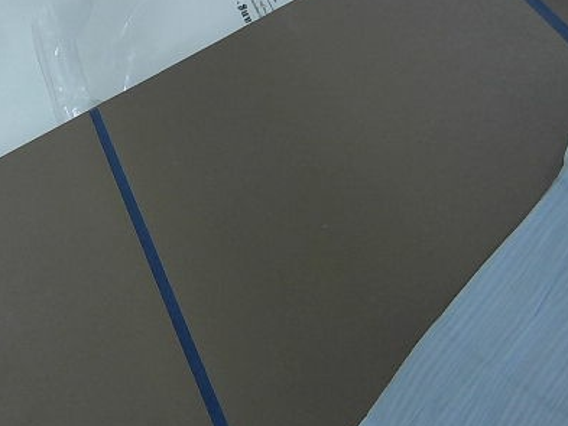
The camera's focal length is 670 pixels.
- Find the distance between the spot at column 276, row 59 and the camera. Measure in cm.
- 62.9 cm
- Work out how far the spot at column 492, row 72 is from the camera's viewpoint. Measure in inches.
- 22.9 in
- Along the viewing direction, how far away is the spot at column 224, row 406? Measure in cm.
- 50.9 cm
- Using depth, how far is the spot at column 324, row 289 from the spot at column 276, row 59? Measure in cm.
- 22.9 cm
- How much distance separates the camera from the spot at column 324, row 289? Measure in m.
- 0.531 m
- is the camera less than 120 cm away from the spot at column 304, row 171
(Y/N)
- Y
